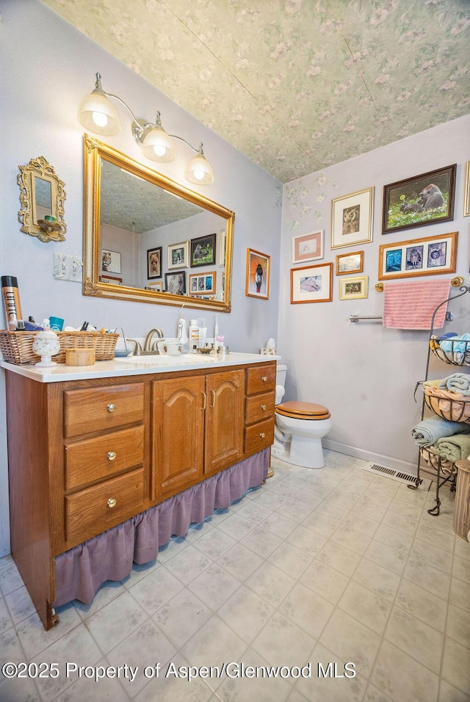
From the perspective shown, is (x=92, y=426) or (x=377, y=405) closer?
(x=92, y=426)

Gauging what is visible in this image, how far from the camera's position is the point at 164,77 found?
1.55 metres

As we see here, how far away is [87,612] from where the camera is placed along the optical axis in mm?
995

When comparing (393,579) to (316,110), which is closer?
(393,579)

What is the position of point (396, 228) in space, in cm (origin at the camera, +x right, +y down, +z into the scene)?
(120, -92, 206)

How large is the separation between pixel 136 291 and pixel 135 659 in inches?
60.0

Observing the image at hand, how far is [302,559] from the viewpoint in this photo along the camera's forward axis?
125cm

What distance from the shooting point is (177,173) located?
1767 mm

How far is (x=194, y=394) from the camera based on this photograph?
4.35 ft

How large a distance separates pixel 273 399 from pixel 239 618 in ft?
3.63

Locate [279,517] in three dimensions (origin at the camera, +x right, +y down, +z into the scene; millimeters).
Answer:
(248, 927, 1540)

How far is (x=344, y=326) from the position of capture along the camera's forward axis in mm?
2361

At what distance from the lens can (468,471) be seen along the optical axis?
4.34 ft

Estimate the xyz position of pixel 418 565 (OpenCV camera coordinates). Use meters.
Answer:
(0.81, 0.95, 1.23)

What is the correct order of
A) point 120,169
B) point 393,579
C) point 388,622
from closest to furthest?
point 388,622 < point 393,579 < point 120,169

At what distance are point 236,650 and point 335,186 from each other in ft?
9.51

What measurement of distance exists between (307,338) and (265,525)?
1.62 m

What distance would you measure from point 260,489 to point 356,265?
1869 mm

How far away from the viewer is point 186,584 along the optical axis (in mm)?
1115

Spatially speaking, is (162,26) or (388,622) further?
(162,26)

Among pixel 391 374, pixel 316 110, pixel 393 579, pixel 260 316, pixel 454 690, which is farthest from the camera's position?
pixel 260 316

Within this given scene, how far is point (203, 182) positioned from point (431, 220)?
159 centimetres

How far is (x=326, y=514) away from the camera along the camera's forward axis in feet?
5.16
